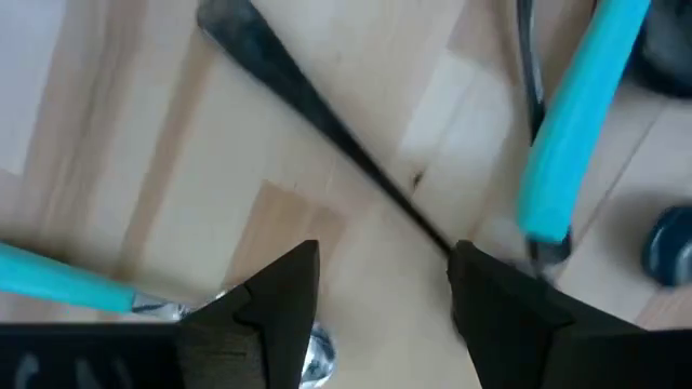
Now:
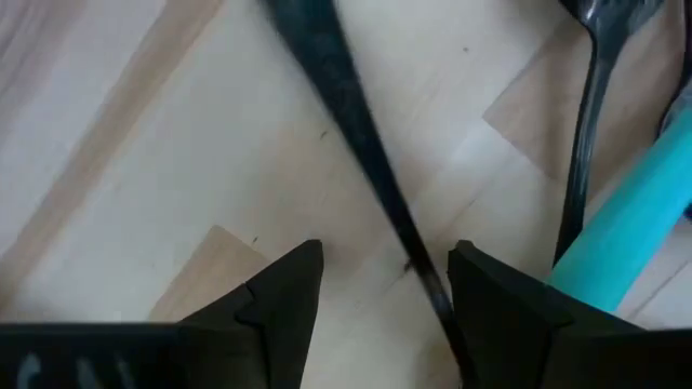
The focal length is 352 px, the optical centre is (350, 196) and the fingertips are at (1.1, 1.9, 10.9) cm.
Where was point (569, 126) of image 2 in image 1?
[516, 39]
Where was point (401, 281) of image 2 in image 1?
[414, 193]
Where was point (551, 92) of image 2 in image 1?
[497, 16]
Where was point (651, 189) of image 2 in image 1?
[585, 71]
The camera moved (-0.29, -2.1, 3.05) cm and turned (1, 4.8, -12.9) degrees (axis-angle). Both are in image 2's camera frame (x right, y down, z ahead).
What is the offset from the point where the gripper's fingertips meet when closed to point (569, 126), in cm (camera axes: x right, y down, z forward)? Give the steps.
In image 1: (516, 39)
Lens distortion: small
With the camera's turn undone = (516, 39) rotated by (-1, -4.8, 12.9) degrees = (509, 88)
Disparity in x = 509 − 569 = -60 px
Pixels from centre = 509 − 350 = 159 px
Depth = (focal length × move right − pixels from centre × move ahead) / disparity = (352 × (-0.29) − 159 × 3.05) / (-60) = (-102.08 − 484.95) / (-60) = -587.03 / (-60) = 9.8 cm
Right of the camera = (x − centre x) × depth / focal length = (569 − 350) × 9.8 / 352 = 6.1 cm
Down from the camera = (y − centre y) × depth / focal length = (126 − 196) × 9.8 / 352 = -1.9 cm
Offset = (right, down, depth) − fingertips = (6.1, -1.9, 9.8) − (1.1, 1.9, 10.9) = (5.0, -3.8, -1.1) cm
Is that point where the fingertips would close? no
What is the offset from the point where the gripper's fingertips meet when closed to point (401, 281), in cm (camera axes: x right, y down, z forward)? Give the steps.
In image 1: (414, 193)
Lens distortion: small
With the camera's turn undone = (414, 193) rotated by (-1, -4.8, 12.9) degrees = (383, 210)
Disparity in y = 210 − 281 = -71 px
Pixels from centre = 210 − 196 = 14 px
Depth = (focal length × move down − pixels from centre × move ahead) / disparity = (352 × (-2.1) − 14 × 3.05) / (-71) = (-739.2 − 42.7) / (-71) = -781.9 / (-71) = 11.0 cm
Right of the camera = (x − centre x) × depth / focal length = (401 − 350) × 11.0 / 352 = 1.6 cm
Down from the camera = (y − centre y) × depth / focal length = (281 − 196) × 11.0 / 352 = 2.7 cm
Offset = (right, down, depth) − fingertips = (1.6, 2.7, 11.0) − (1.1, 1.9, 10.9) = (0.5, 0.8, 0.1) cm
Is that point where the fingertips would close? yes
